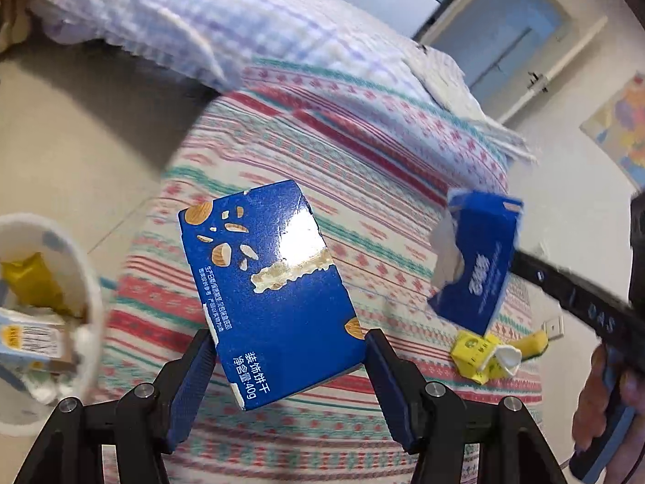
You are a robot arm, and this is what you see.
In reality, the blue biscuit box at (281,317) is 5.1 centimetres wide.
